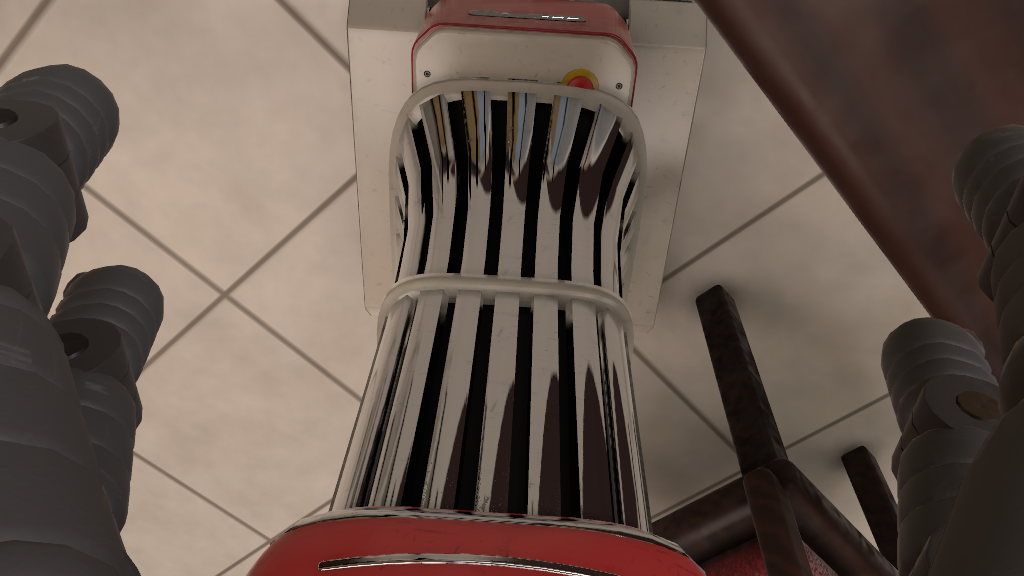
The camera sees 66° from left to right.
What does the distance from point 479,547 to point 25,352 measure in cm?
45.4

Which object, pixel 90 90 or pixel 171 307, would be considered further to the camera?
pixel 171 307

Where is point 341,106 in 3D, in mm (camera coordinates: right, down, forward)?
(-271, -288, 1251)

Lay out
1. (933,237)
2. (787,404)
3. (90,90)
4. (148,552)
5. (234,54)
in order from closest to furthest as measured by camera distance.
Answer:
(90,90) < (933,237) < (234,54) < (787,404) < (148,552)

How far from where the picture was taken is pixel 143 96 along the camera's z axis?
1.255m

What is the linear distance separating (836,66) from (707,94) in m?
0.842

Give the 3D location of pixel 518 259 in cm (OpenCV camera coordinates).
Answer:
(0.7, -3.0, 81.6)

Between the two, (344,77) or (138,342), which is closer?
(138,342)

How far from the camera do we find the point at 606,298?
769 millimetres

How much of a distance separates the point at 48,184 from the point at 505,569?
0.427 meters

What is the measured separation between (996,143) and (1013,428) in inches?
2.69

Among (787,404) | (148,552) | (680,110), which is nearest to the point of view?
(680,110)

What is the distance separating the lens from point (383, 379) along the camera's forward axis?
670 millimetres

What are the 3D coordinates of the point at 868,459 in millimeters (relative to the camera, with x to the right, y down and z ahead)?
(713, 343, 1575)

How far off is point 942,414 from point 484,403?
0.560 meters

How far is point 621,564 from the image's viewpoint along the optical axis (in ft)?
1.631

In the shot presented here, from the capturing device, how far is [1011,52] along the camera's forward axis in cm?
39.9

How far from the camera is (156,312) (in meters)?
0.142

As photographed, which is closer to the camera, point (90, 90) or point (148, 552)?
point (90, 90)

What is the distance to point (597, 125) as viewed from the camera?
3.155 feet

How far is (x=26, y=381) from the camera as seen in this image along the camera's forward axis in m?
0.063

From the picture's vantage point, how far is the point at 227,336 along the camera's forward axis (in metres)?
1.521

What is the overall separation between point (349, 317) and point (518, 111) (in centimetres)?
67.0
